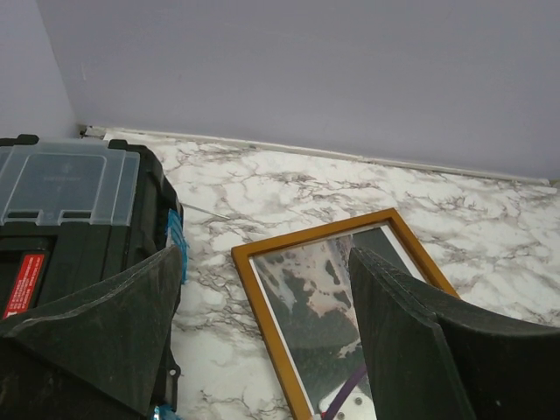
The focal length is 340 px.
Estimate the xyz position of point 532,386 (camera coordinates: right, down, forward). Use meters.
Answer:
(0.036, 0.025, 0.048)

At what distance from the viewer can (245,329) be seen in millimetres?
497

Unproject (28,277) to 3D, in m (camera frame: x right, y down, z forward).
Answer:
(-0.212, 0.053, 0.283)

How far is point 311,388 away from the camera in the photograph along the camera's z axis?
463mm

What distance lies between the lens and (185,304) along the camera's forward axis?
50.3cm

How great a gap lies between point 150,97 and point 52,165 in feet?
1.193

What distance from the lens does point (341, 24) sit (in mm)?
575

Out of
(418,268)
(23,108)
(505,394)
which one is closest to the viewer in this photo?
(505,394)

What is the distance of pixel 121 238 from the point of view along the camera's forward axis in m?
0.320

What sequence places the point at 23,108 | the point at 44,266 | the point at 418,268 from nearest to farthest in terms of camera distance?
1. the point at 44,266
2. the point at 23,108
3. the point at 418,268

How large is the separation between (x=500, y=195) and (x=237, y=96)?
65.3cm

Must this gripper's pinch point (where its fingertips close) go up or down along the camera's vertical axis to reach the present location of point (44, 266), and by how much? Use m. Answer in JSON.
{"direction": "down", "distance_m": 0.026}

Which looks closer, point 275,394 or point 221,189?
point 275,394

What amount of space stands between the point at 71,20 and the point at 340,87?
480mm

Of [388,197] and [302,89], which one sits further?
[388,197]

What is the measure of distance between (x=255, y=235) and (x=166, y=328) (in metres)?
0.476

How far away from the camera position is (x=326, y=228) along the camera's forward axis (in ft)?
2.075

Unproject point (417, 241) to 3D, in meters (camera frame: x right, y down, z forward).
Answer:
(0.255, 0.052, 0.644)

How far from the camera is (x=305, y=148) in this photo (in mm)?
782

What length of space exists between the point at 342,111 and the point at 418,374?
69.3 cm

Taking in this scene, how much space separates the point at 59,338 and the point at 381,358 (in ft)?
0.282

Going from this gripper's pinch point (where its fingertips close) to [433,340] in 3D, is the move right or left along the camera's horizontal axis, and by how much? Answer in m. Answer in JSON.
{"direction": "right", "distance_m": 0.038}

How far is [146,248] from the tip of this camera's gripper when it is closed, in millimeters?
223

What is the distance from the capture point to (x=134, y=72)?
2.068ft

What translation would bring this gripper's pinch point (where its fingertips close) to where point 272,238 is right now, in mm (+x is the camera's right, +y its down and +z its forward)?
(-11, 23, 444)

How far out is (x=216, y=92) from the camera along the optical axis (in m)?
0.671

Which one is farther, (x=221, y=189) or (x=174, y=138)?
(x=174, y=138)
